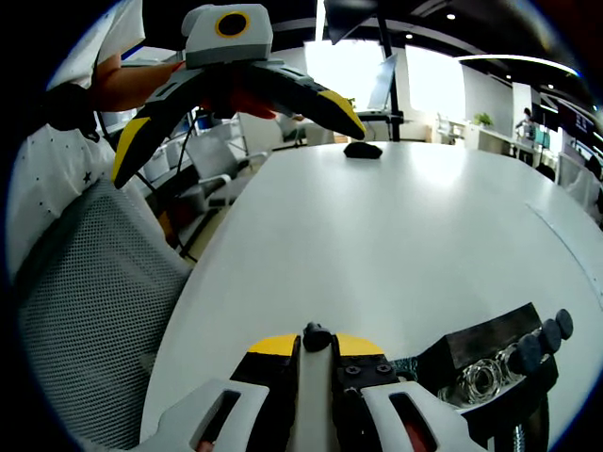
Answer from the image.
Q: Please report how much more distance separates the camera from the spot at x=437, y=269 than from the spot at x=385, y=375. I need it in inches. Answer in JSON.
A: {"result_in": 4}
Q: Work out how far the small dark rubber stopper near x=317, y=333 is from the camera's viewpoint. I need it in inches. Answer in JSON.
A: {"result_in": 5}
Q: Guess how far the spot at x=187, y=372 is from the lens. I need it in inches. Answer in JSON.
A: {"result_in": 4}
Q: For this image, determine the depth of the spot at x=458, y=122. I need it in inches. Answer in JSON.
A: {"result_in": 103}
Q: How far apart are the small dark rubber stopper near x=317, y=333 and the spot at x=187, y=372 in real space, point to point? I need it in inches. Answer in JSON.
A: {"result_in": 4}
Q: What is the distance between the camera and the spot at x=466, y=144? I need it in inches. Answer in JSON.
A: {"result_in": 99}
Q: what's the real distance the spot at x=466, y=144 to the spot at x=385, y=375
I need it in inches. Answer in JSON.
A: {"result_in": 163}
